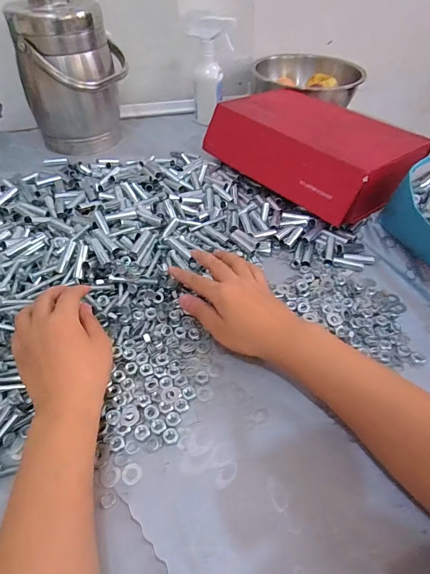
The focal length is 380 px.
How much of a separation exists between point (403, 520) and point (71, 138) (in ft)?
2.377

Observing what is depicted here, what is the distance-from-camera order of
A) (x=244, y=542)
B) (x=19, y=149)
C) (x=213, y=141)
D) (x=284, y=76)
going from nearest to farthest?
(x=244, y=542) → (x=213, y=141) → (x=19, y=149) → (x=284, y=76)

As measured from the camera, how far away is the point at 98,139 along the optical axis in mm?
717

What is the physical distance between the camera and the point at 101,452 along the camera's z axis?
0.318 meters

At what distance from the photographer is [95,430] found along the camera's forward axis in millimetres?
299

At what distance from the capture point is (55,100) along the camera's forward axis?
637 millimetres

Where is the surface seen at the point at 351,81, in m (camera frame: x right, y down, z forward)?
(0.293, -0.442, 0.803)

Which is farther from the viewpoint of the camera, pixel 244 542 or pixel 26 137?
pixel 26 137

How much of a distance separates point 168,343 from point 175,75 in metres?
0.716

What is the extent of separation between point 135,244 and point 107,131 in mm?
383

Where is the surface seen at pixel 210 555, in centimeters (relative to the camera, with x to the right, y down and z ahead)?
(-0.3, 18.9, 26.9)

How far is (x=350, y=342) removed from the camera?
0.397 m

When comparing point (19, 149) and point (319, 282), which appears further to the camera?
point (19, 149)

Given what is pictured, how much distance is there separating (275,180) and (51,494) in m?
0.482

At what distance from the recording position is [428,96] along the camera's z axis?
120.8 centimetres

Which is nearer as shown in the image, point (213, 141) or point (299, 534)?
point (299, 534)

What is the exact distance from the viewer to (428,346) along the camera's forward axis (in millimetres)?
393

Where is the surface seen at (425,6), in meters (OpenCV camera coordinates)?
(0.611, -0.813, 1.079)

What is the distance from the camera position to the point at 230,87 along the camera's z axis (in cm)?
90.3

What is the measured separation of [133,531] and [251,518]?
0.088 metres

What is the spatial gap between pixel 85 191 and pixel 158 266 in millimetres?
188

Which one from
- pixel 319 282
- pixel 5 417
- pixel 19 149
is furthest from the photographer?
pixel 19 149

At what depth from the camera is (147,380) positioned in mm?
363
